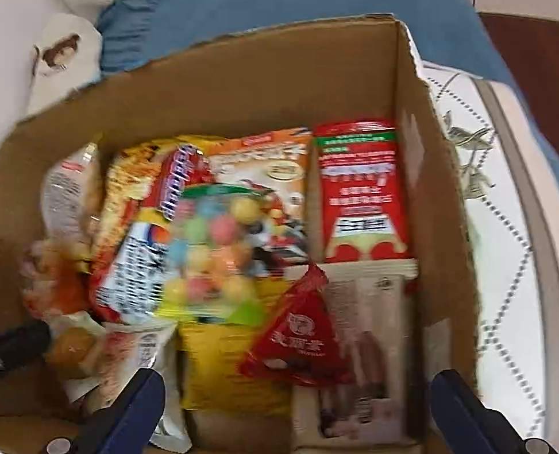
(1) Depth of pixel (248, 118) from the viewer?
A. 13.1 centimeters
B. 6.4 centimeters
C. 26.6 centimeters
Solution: C
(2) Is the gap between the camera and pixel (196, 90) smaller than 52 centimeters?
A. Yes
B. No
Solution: A
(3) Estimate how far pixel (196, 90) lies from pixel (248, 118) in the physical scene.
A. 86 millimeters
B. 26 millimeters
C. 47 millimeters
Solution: C
